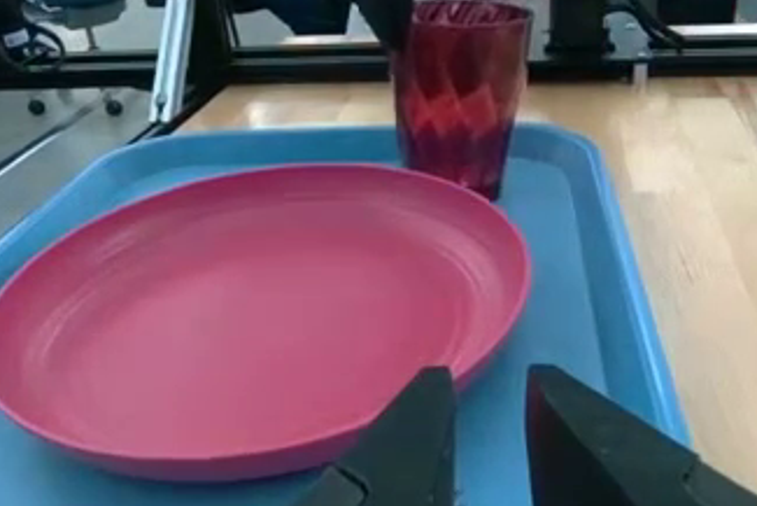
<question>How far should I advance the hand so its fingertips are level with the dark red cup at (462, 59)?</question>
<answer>33.3 cm</answer>
